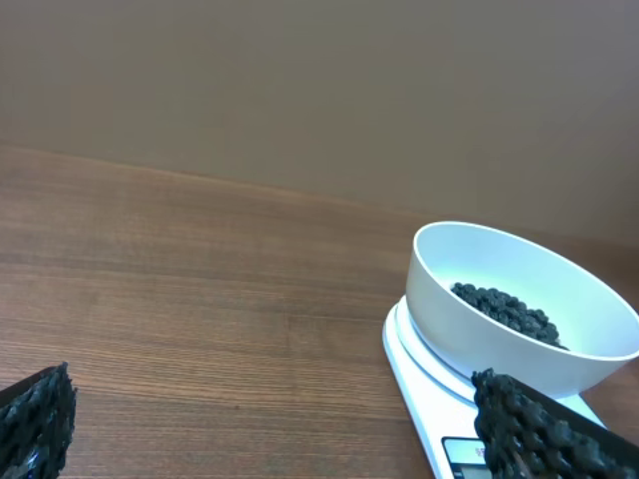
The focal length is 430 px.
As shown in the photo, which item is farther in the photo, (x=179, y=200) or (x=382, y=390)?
(x=179, y=200)

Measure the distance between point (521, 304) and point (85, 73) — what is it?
0.545m

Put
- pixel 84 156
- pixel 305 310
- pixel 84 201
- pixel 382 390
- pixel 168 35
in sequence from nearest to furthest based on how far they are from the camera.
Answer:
1. pixel 382 390
2. pixel 305 310
3. pixel 84 201
4. pixel 168 35
5. pixel 84 156

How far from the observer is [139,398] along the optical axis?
27.5 cm

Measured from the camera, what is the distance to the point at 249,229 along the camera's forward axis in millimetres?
504

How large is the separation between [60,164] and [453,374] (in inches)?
20.21

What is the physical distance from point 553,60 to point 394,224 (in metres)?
0.298

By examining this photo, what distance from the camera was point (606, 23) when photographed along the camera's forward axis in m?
0.580

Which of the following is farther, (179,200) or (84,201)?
(179,200)

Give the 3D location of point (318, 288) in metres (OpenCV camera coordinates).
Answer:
(-0.001, 0.049, 0.437)

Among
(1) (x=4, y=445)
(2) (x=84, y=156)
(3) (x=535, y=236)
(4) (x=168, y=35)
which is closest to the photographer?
(1) (x=4, y=445)

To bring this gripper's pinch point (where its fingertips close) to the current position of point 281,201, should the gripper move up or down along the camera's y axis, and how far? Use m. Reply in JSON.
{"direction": "up", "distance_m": 0.086}

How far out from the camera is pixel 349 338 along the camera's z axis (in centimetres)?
38.4

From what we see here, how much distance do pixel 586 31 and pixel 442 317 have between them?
499mm

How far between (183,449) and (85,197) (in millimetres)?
335

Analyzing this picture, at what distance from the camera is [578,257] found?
686 mm

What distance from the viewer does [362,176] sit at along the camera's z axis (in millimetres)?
638

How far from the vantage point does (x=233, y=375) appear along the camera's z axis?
31.3 cm

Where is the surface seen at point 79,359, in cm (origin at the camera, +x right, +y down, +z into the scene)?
(-16.7, 8.4, 28.7)

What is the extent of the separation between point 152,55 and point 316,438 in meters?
0.468

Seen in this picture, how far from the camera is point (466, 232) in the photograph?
402 mm

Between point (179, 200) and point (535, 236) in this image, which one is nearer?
point (179, 200)

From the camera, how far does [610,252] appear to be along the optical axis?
2.422 feet

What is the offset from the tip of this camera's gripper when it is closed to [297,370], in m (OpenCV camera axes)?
(-0.009, 0.068, 0.240)

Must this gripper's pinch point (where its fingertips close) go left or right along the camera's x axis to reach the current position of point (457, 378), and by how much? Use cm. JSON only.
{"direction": "right", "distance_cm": 10.6}

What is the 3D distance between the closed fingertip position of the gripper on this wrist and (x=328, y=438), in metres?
0.219

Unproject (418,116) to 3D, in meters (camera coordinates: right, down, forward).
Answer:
(0.135, -0.169, 0.605)
